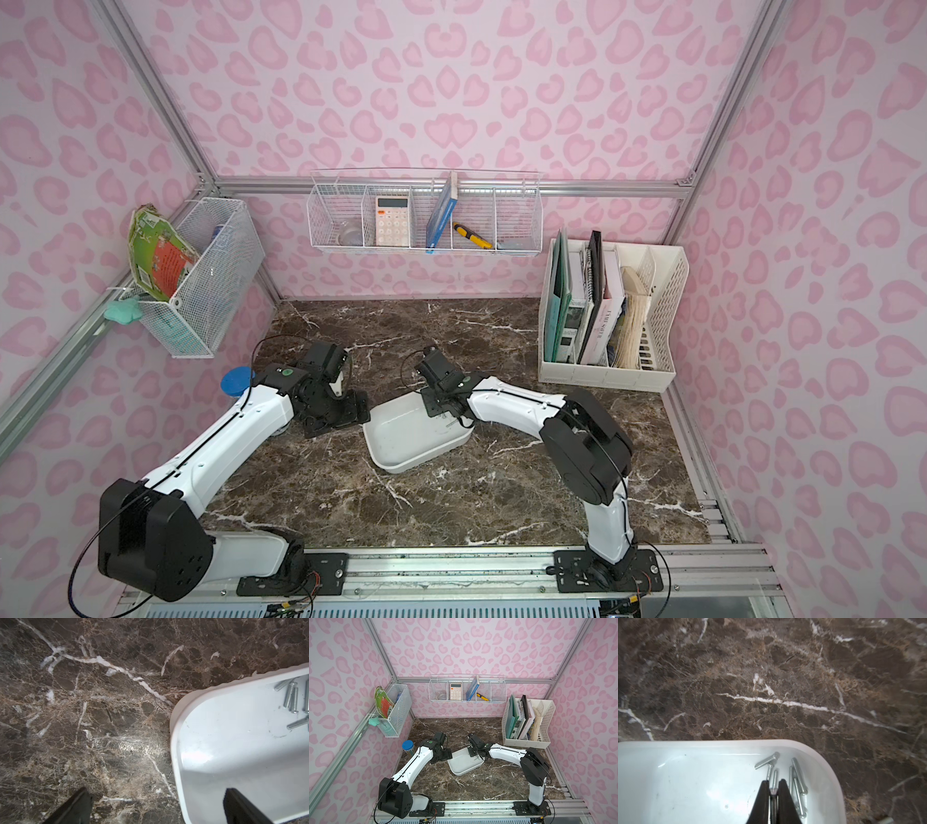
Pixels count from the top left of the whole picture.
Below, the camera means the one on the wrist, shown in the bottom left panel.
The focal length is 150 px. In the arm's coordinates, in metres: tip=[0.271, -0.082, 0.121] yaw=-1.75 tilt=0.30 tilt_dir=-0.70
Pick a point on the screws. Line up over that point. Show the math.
Screws: at (307, 699)
Spot straight below the gripper: (145, 732)
Error right in the picture ≈ 0.228 m
Error up in the picture ≈ 0.035 m
Picture right, in the arm's axes = (cos(yaw), sin(yaw)) = (cos(-1.75), sin(-1.75)) = (-0.178, -0.984)
Picture up, in the arm's axes = (-sin(yaw), cos(yaw)) = (0.984, -0.178)
Move = error right × picture right + error up × picture up = 0.228 × (-0.178, -0.984) + 0.035 × (0.984, -0.178) = (-0.006, -0.231) m
Goal = tip + move = (0.271, -0.082) + (-0.006, -0.231) = (0.265, -0.313) m
Length of the move = √((-0.006)² + (-0.231)²) = 0.231 m
Lined up already (within 0.02 m)? 0.231 ≥ 0.02, so no
